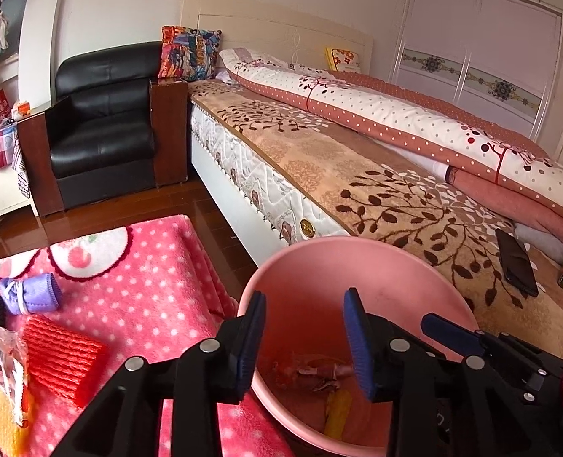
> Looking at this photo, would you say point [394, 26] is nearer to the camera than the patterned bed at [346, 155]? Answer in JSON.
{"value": false}
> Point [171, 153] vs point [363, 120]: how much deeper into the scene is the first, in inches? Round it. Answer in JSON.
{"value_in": 22}
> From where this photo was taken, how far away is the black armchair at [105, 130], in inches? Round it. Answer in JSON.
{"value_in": 39}
